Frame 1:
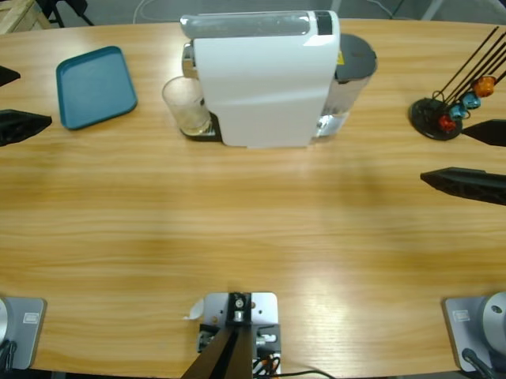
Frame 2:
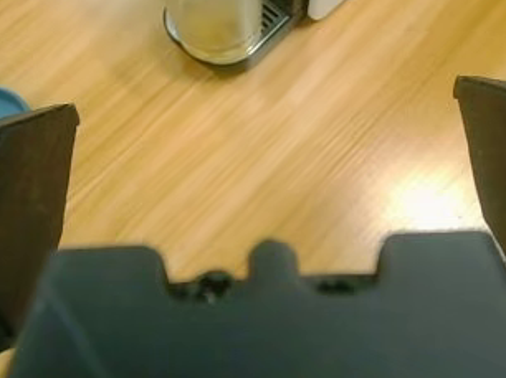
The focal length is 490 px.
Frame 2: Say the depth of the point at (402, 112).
37.4 cm.

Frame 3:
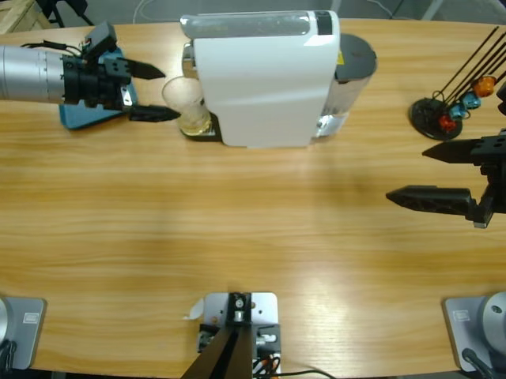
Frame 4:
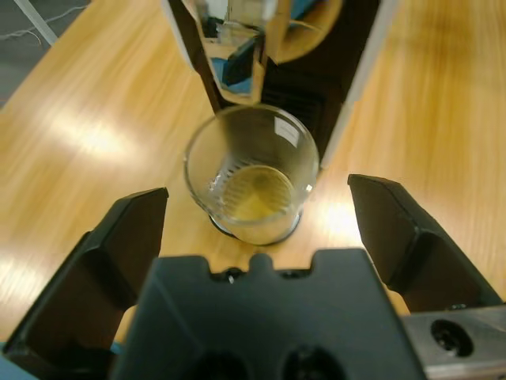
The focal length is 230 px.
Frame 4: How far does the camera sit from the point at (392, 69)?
27.7 cm.

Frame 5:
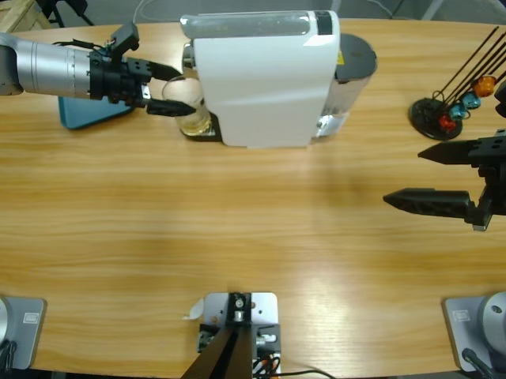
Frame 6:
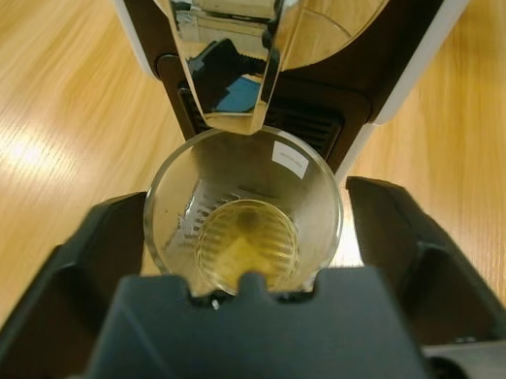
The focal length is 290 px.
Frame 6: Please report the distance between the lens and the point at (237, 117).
8.5 cm.

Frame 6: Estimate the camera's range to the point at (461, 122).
25.7 cm.

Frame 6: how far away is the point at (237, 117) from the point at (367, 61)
4.5 cm.

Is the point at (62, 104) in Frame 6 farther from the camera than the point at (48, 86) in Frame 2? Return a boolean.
False

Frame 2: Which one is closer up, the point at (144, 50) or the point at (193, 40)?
The point at (193, 40).

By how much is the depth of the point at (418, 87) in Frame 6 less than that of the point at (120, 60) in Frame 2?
11.4 cm.

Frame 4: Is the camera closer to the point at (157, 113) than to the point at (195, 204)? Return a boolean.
False

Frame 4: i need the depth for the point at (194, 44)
12.5 cm.

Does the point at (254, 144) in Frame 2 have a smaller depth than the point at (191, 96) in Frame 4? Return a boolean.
False

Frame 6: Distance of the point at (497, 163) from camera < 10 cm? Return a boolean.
False

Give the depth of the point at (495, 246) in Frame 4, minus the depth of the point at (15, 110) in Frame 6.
-5.4 cm.

